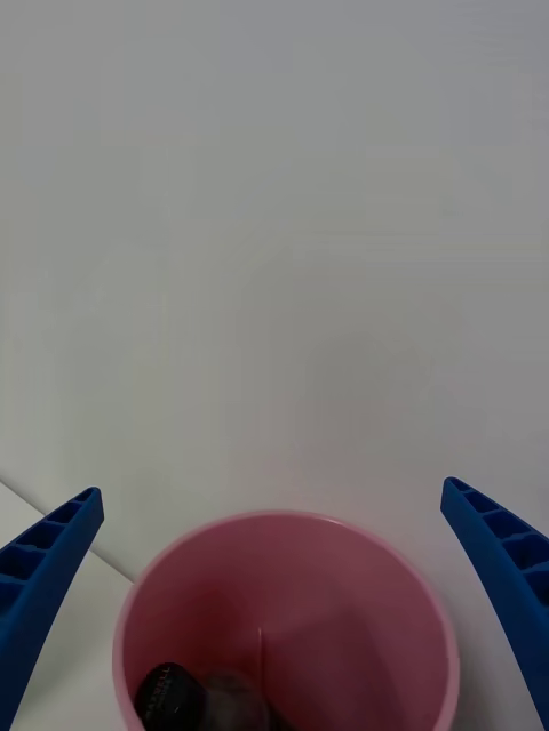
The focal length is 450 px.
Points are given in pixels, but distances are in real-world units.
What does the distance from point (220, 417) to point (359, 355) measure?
5.41 inches

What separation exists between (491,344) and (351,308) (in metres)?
0.082

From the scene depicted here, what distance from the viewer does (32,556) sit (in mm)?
106

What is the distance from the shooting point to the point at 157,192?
0.345 metres

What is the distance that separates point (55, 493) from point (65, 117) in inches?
17.38

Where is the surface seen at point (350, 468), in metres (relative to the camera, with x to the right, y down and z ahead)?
(0.056, 0.069, 0.311)

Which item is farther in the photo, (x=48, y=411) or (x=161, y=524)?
(x=48, y=411)

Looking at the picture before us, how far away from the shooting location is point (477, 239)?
0.231 metres

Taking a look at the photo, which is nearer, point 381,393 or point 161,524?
point 381,393

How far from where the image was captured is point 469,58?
8.40 inches

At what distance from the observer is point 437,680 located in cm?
21.4

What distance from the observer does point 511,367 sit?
0.237 meters

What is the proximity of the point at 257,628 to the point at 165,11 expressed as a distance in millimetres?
439

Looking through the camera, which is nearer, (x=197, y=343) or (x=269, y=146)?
(x=269, y=146)

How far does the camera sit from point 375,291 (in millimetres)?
269

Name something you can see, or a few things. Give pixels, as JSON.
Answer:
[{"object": "bottle", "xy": [212, 697]}]

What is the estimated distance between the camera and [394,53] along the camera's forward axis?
232 millimetres

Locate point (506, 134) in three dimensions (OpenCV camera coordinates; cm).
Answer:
(11.3, -11.2, 21.2)
